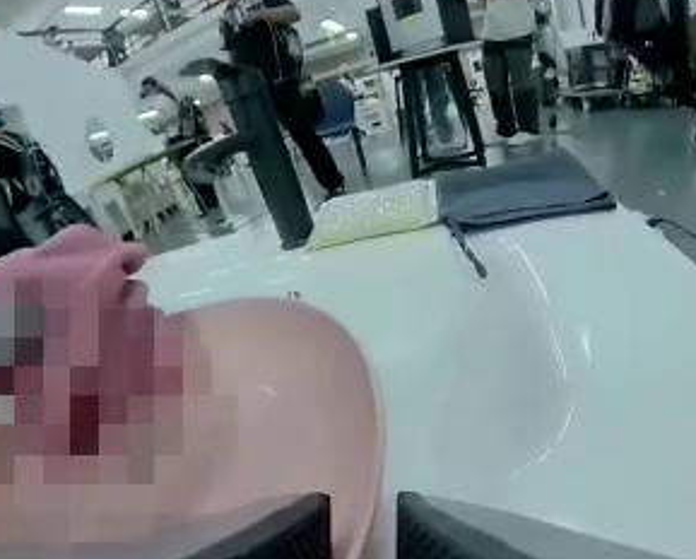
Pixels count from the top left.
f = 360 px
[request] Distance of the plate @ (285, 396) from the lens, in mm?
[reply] 155
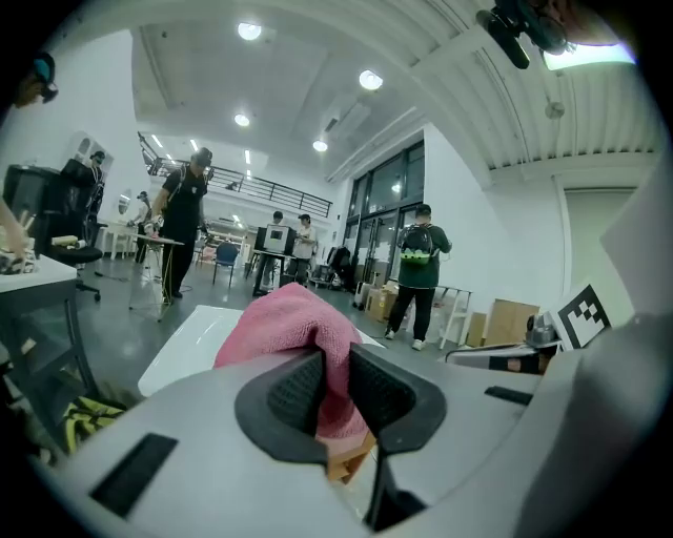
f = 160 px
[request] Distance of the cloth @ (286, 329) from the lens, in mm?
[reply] 90
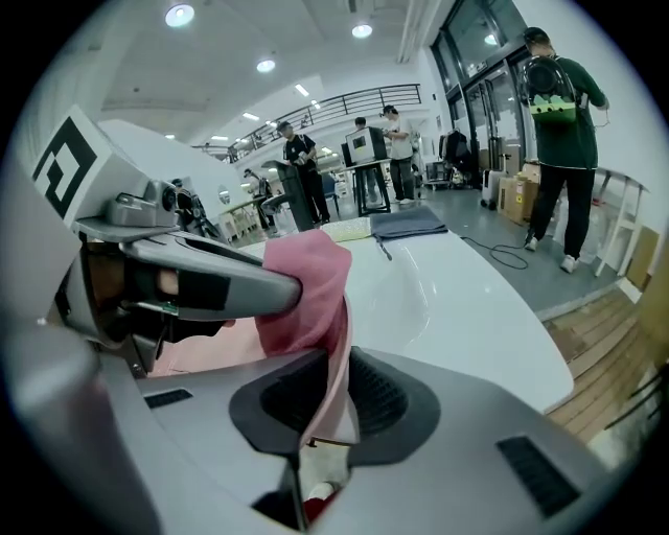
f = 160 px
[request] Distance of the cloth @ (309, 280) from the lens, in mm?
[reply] 111
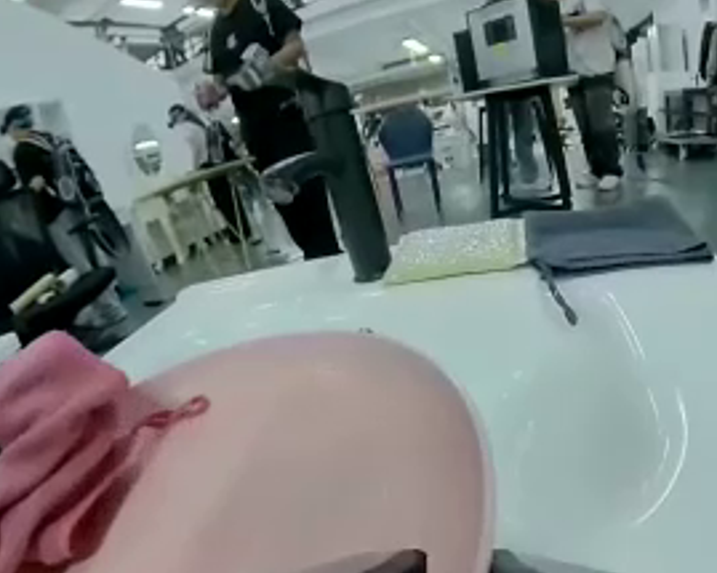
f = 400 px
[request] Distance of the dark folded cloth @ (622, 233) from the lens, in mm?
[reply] 298
